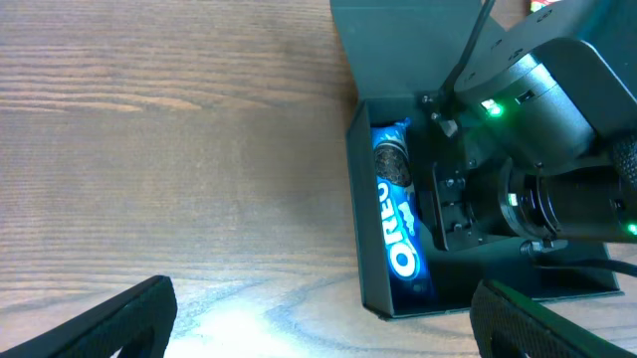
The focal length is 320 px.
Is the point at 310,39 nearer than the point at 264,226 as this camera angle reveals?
No

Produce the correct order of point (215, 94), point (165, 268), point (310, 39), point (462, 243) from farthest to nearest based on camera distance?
point (310, 39), point (215, 94), point (165, 268), point (462, 243)

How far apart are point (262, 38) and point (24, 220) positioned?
0.303 metres

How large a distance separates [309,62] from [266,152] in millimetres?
120

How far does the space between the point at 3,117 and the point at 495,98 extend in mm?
439

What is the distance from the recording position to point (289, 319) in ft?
1.000

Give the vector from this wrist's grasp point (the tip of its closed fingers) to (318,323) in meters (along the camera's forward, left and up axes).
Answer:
(0.211, 0.001, -0.104)

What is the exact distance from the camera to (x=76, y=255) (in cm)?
30.0

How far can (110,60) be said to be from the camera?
350mm

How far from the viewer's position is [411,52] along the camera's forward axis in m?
0.323

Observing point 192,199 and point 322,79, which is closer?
point 192,199

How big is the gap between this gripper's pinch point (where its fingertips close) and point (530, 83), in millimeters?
118

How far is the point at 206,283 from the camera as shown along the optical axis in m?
0.305

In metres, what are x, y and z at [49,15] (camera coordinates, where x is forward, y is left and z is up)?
(0.356, 0.302, 0.183)

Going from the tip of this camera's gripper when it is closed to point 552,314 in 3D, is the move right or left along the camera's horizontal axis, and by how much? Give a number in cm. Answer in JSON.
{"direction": "right", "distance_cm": 5.2}

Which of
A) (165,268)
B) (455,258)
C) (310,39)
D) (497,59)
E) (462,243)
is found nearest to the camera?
(497,59)

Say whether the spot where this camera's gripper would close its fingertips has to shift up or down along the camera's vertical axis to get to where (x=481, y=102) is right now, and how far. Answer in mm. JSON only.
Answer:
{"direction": "up", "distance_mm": 69}

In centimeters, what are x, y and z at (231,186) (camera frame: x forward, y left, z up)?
(32.9, 9.1, -0.7)

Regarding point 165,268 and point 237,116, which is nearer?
point 165,268

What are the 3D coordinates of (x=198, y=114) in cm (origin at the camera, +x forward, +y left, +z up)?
(34.5, 13.0, 6.9)

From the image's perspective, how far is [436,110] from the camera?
0.262 metres

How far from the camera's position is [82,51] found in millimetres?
349

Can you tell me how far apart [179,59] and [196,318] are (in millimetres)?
274

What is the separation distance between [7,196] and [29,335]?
131 millimetres

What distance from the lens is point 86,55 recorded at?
34.9cm

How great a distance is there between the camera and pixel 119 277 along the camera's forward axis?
29.9 centimetres

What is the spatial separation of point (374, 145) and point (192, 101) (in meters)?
0.201
